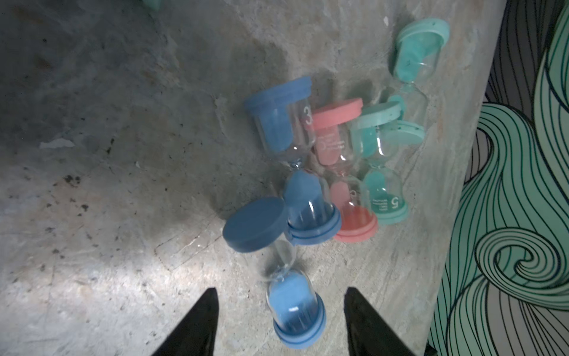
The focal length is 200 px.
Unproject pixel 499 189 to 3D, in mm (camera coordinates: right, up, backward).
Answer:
(428, -13, -389)

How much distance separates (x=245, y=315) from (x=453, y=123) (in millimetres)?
394

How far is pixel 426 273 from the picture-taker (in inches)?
13.67

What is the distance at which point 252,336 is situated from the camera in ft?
0.57

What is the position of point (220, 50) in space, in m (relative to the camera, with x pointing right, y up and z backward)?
(-0.039, 0.080, -0.129)

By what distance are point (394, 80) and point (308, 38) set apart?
0.12m

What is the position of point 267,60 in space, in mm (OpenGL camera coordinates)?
(-10, 83, -146)

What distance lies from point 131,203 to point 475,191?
57.9 cm

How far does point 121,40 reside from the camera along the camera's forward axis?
0.10 m

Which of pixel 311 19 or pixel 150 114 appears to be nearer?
pixel 150 114

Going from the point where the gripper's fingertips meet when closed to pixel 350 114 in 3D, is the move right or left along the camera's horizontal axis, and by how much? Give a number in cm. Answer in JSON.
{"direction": "right", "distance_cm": 4.9}

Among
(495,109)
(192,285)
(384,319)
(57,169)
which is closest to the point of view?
(57,169)

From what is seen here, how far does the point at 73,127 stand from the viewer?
3.92 inches

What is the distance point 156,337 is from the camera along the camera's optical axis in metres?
0.13

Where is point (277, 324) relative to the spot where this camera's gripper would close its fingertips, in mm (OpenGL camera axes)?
(-2, -56, -63)

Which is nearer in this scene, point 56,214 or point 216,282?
point 56,214

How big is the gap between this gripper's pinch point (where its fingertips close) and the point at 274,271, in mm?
76

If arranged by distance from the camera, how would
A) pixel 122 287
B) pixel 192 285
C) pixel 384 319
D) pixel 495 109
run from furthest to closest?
pixel 495 109
pixel 384 319
pixel 192 285
pixel 122 287

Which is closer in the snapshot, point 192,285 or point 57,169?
point 57,169

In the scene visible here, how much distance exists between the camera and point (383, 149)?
190 millimetres

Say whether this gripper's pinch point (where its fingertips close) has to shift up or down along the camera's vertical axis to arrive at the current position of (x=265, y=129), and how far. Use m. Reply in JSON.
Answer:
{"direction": "up", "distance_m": 0.081}

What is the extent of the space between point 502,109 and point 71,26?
0.62 m

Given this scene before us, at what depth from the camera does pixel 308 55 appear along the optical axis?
0.16 metres

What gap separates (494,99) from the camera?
405 mm

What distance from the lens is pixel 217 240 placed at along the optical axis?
146 millimetres

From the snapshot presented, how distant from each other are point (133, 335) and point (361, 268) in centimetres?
22.7

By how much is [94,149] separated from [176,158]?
0.126 feet
